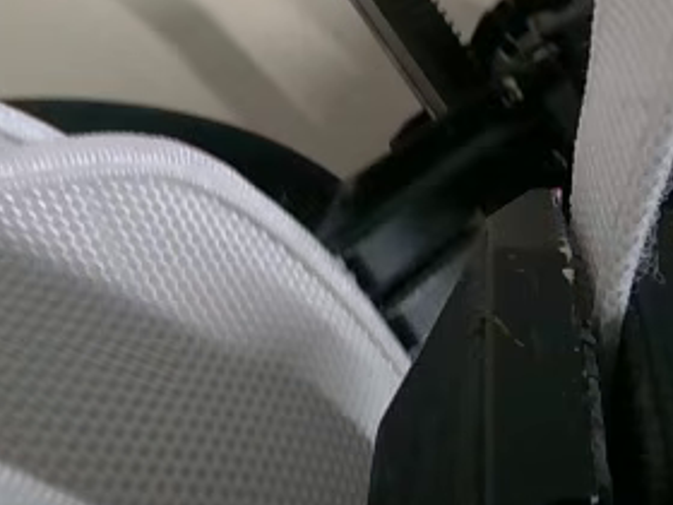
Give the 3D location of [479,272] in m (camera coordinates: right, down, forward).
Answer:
(0.012, 0.002, 0.076)

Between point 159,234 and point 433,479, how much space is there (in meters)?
0.06

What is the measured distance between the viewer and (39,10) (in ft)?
0.60

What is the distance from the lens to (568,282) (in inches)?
2.79

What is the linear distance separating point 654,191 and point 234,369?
2.13 inches

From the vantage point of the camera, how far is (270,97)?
0.20 m

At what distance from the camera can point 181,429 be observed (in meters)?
0.10

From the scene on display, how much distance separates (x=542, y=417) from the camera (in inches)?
2.48

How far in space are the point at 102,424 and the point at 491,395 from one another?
0.05 meters

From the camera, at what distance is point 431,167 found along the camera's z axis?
0.464 feet

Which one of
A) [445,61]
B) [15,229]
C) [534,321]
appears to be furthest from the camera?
[445,61]

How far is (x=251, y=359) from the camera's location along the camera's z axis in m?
0.11

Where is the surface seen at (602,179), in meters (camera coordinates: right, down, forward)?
(0.021, -0.006, 0.073)

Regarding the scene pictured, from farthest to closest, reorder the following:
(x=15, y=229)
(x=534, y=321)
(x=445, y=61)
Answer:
(x=445, y=61), (x=15, y=229), (x=534, y=321)

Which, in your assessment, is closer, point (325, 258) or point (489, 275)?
point (489, 275)

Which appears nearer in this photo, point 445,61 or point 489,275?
point 489,275

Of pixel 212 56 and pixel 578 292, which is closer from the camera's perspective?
pixel 578 292

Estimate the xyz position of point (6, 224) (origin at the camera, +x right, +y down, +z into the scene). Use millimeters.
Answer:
(-34, -3, 104)

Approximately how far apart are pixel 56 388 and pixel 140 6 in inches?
4.58

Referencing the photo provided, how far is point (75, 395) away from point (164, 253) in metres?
0.02

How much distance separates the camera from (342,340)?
0.12m

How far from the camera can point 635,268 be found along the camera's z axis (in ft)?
0.23
